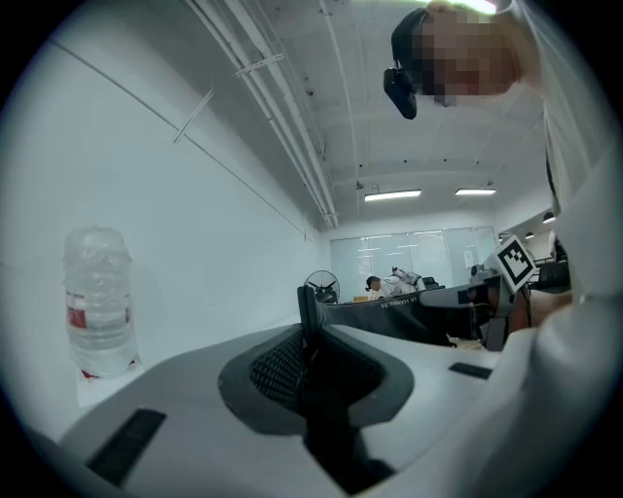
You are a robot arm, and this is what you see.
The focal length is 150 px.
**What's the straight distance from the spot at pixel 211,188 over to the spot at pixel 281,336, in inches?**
48.4in

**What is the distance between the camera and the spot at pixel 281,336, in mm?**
84mm

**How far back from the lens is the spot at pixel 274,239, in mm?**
1829mm

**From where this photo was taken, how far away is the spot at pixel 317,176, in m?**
2.089m

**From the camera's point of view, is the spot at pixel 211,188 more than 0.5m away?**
yes

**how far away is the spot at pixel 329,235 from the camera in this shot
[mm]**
4215mm

